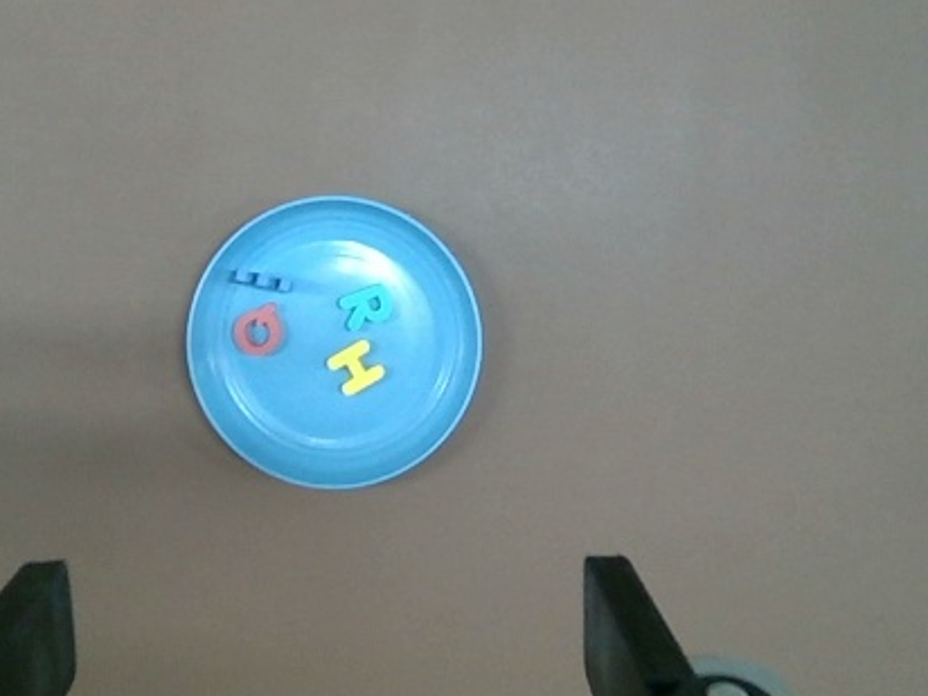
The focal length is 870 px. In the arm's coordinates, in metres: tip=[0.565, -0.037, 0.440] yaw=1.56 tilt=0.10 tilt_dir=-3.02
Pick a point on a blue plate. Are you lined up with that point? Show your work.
Blue plate: pixel (334, 327)
Spot straight below the gripper: (375, 331)
Offset right in the image ≈ -0.028 m
Offset up in the image ≈ 0.003 m
Image right, in the arm's axes = (cos(yaw), sin(yaw)) = (cos(1.56), sin(1.56)) = (0.011, 1.000)
Image up, in the arm's axes = (-sin(yaw), cos(yaw)) = (-1.000, 0.011)
Move = offset right × image right + offset up × image up = -0.028 × (0.011, 1.000) + 0.003 × (-1.000, 0.011) = (-0.003, -0.028) m
New position = tip + move = (0.565, -0.037) + (-0.003, -0.028) = (0.562, -0.065) m
Distance to move = √((-0.003)² + (-0.028)²) = 0.028 m
Lined up (within 0.02 m)? 0.028 ≥ 0.02, so no
